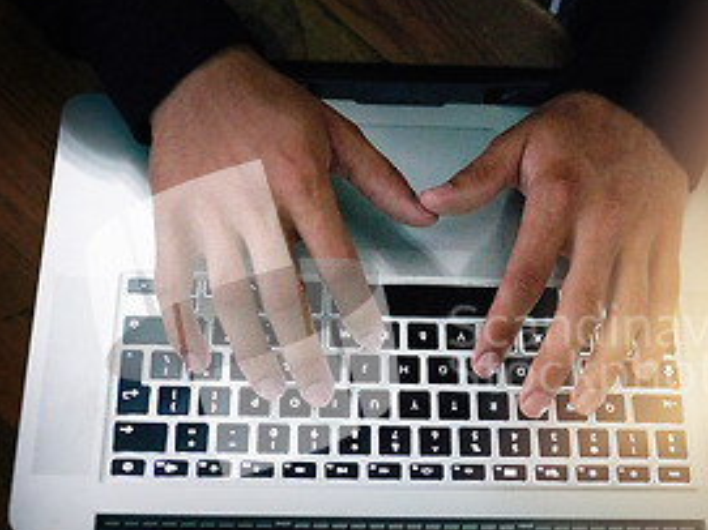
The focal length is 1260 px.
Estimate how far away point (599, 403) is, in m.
0.605
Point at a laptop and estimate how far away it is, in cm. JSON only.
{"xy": [393, 398], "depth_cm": 60.1}
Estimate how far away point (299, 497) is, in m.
0.582
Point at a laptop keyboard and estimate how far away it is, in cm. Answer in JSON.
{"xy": [385, 405], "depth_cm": 59.9}
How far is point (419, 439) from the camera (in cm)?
59.5
